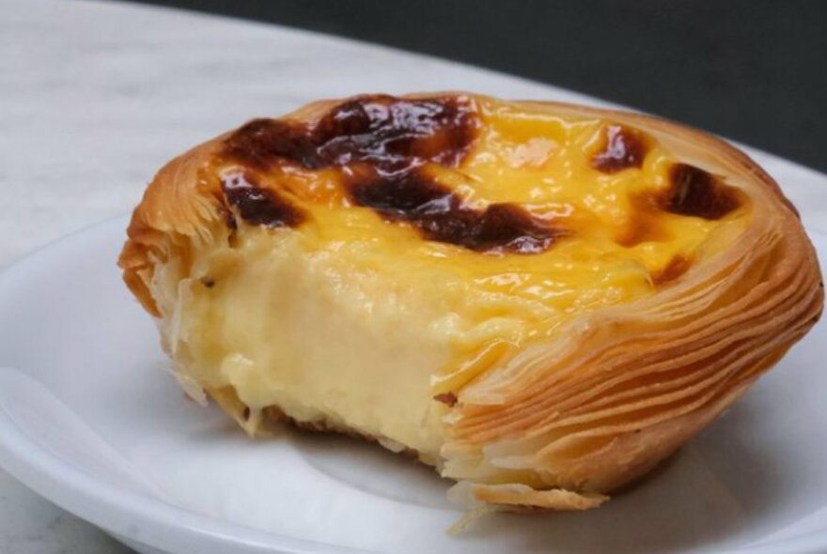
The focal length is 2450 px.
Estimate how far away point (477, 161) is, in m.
0.290
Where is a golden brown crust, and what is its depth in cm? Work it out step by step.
Pixel: (598, 360)
Edge pixels: (130, 286), (778, 354)
Span in pixels = sqrt((778 - 130)**2 + (354 - 286)**2) = 652 px
Actual span ~ 6.7 cm
Depth = focal length * actual span / span in pixels = 2450 * 6.7 / 652 = 25.2 cm
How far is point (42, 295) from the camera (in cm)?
28.7
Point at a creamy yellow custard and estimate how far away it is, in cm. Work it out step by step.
Pixel: (423, 255)
Edge pixels: (164, 316), (724, 180)
Span in pixels = sqrt((724 - 164)**2 + (316 - 180)**2) = 576 px
Actual span ~ 6.4 cm
Depth = focal length * actual span / span in pixels = 2450 * 6.4 / 576 = 27.2 cm
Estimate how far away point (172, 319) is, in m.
0.274
